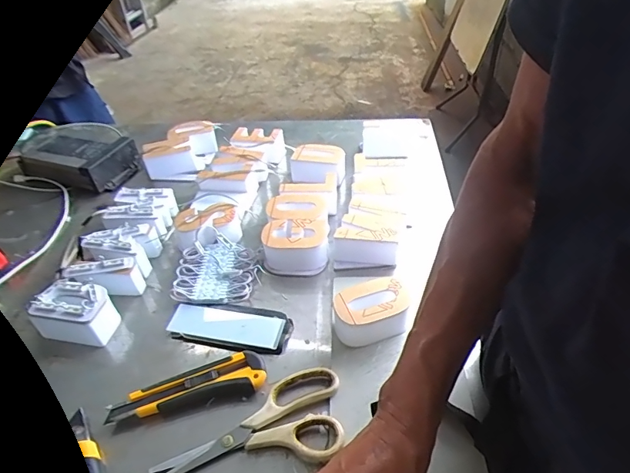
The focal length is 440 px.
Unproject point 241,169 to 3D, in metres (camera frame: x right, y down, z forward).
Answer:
(-0.116, -0.106, 0.688)

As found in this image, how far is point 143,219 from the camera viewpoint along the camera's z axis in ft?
2.00

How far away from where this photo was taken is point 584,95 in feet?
0.79

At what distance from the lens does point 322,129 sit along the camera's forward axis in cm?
87.2

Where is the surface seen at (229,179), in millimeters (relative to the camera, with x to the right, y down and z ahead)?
(-132, -88, 677)

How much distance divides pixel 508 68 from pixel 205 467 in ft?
7.77

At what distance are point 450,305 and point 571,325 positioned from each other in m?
0.11

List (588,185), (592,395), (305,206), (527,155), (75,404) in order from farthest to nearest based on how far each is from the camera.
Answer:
(305,206), (75,404), (527,155), (588,185), (592,395)

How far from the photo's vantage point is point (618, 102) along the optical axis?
0.23 metres

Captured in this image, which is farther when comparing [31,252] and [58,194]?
[58,194]

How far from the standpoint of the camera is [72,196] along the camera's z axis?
735 millimetres

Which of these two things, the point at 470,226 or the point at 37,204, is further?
the point at 37,204

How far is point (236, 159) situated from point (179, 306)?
28.0 centimetres

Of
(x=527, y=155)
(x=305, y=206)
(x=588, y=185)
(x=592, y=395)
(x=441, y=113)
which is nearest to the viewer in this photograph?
(x=592, y=395)

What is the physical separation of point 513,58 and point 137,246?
228.3cm

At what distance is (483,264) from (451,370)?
0.09m

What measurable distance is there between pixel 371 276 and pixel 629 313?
0.36 m

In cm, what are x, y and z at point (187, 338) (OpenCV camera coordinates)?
(-14.7, 11.8, 50.4)

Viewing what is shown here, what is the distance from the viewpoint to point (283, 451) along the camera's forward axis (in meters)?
0.41

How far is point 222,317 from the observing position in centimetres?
51.5

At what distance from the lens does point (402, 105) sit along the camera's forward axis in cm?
269.1

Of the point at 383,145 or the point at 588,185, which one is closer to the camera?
the point at 588,185

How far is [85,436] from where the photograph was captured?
1.372 feet
